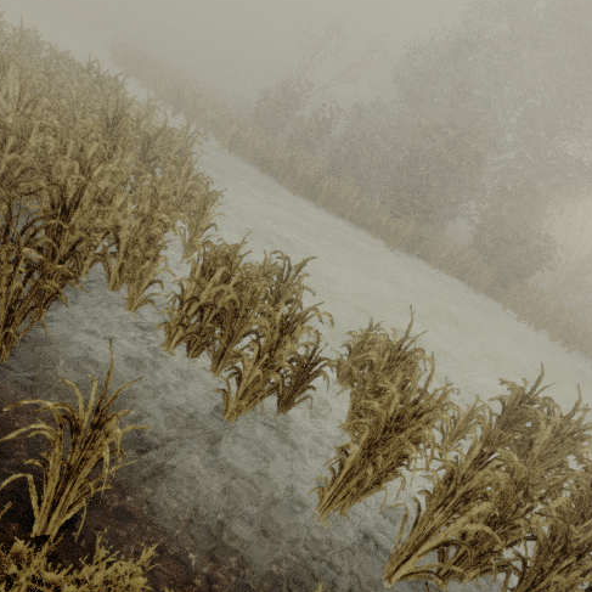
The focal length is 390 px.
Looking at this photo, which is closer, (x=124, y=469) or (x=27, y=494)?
(x=27, y=494)

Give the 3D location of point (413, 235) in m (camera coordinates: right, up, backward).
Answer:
(6.18, 3.20, -19.95)

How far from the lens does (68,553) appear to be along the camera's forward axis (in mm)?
2949

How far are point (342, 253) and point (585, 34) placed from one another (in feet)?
58.4

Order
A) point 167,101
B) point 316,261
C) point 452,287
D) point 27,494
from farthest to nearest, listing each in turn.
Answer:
1. point 167,101
2. point 452,287
3. point 316,261
4. point 27,494

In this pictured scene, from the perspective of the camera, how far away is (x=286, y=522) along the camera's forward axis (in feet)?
13.2

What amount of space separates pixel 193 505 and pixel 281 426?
5.56 ft

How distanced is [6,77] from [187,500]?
29.6 ft

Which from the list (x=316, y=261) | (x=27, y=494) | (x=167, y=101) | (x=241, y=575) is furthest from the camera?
(x=167, y=101)

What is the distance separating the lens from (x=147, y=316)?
5857 millimetres

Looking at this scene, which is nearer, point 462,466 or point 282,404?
point 462,466

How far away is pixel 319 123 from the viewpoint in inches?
967

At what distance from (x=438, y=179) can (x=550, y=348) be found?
33.6 feet

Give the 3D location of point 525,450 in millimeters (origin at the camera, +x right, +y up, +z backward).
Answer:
(3745, -2499, -6256)

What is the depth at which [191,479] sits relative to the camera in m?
3.94

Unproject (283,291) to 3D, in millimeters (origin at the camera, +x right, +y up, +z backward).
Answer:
(-191, 94, -6504)

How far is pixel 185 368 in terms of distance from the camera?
5.29 m

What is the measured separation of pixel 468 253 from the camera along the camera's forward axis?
20648mm

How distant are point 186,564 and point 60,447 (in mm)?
1500

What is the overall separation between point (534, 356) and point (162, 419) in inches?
606

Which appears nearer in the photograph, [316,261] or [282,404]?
[282,404]

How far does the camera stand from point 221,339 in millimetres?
4799

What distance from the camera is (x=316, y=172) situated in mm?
20919
